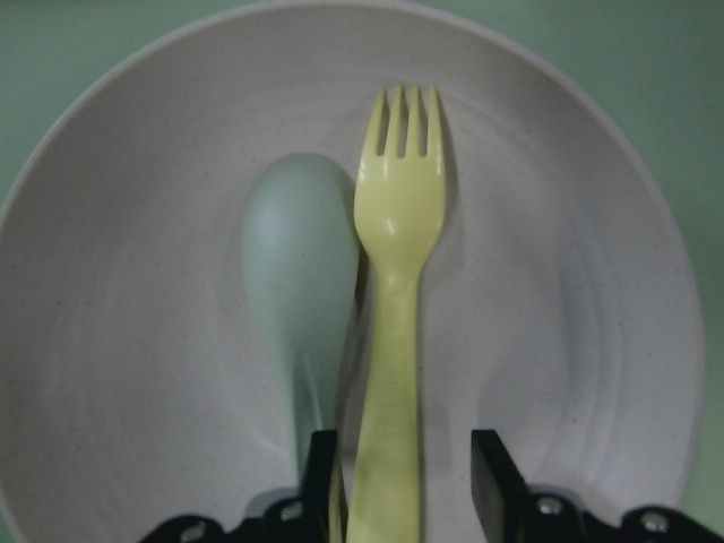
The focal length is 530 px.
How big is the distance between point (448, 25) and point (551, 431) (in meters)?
0.123

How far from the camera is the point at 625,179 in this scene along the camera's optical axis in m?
0.143

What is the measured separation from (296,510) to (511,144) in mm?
115

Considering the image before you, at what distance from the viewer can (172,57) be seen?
141 millimetres

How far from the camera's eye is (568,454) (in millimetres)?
164

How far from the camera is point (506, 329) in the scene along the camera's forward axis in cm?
16.4

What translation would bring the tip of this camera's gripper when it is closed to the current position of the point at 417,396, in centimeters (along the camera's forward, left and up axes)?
(0.5, -0.5, 1.9)

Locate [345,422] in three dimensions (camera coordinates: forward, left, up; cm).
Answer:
(16.2, 0.6, -4.6)

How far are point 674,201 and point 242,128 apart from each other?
135mm

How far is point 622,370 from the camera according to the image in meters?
0.158

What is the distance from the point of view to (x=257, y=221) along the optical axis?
0.156 metres

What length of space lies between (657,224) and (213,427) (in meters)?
0.145

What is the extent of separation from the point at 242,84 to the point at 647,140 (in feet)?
0.408

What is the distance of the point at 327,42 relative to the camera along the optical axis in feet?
0.481

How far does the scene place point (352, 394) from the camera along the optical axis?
16.2 centimetres

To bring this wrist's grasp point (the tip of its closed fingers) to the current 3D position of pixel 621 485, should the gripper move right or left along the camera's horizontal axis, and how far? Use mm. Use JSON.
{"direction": "right", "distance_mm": 63}

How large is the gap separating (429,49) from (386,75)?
0.015 m

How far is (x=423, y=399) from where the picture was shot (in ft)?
0.542

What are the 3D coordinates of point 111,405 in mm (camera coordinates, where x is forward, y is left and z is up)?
(168, 81, -42)

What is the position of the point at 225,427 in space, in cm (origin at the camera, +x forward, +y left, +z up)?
(16.7, 4.4, -4.9)

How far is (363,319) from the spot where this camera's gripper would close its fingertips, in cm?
4.5
